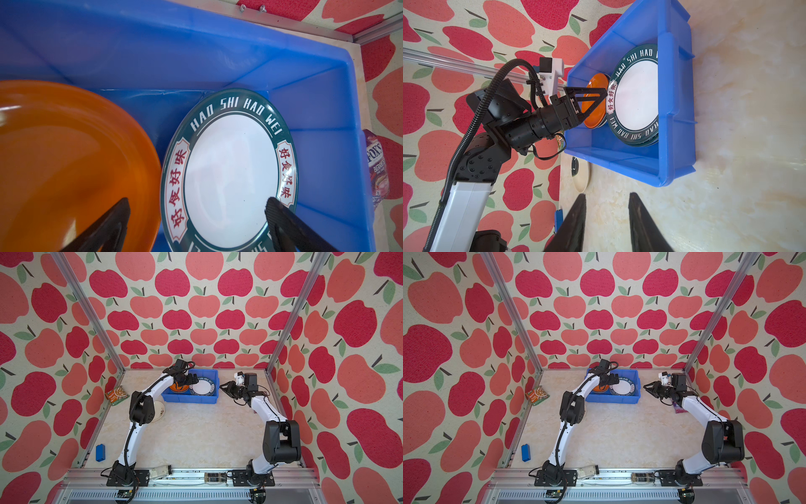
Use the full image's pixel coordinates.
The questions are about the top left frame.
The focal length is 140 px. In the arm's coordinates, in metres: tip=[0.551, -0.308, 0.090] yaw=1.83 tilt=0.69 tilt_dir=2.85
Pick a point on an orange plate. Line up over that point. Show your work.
Orange plate: pixel (65, 164)
Where the gripper would land: (180, 186)
Offset right in the picture ≈ -0.087 m
Offset up in the picture ≈ 0.024 m
Picture right, in the arm's axes = (cos(yaw), sin(yaw)) = (cos(1.83), sin(1.83)) = (-0.256, 0.967)
Picture up, in the arm's axes = (-sin(yaw), cos(yaw)) = (-0.967, -0.256)
Move = offset right * picture right + offset up * picture up = -0.087 * (-0.256, 0.967) + 0.024 * (-0.967, -0.256) = (-0.001, -0.090) m
New position = tip + move = (0.551, -0.308) + (-0.001, -0.090) = (0.550, -0.398) m
Length of the move = sqrt((-0.001)^2 + (-0.090)^2) = 0.090 m
Lined up before moving (within 0.02 m)? 0.090 >= 0.02, so no
